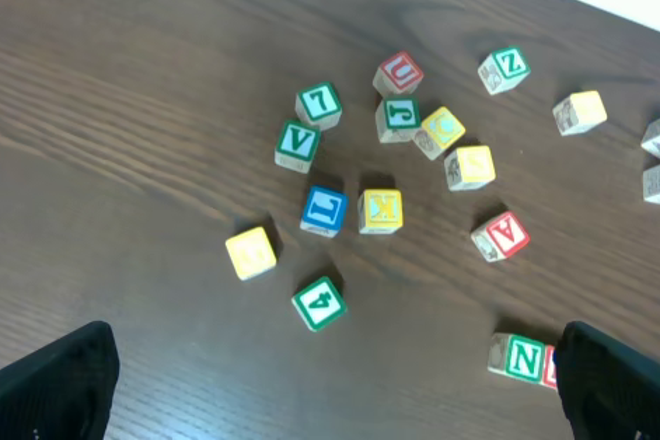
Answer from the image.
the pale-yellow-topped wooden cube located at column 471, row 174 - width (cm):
3.8
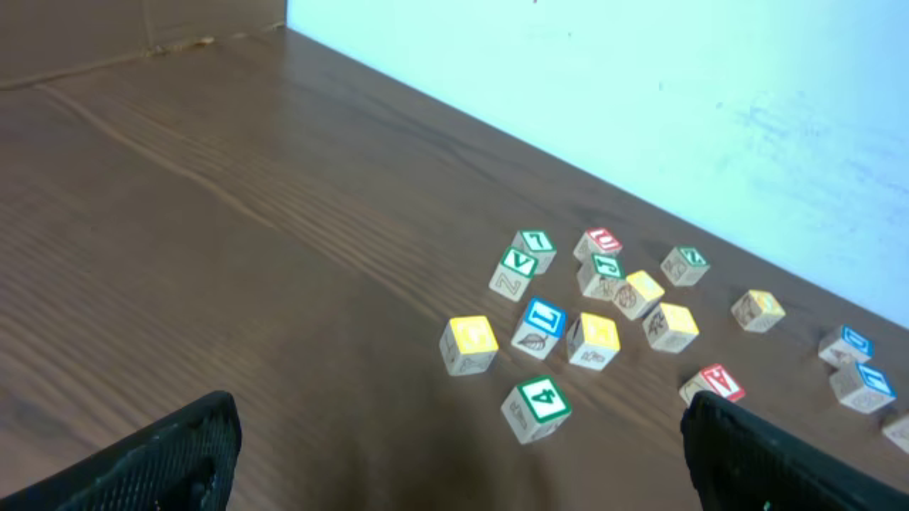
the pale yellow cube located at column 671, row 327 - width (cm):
4.6
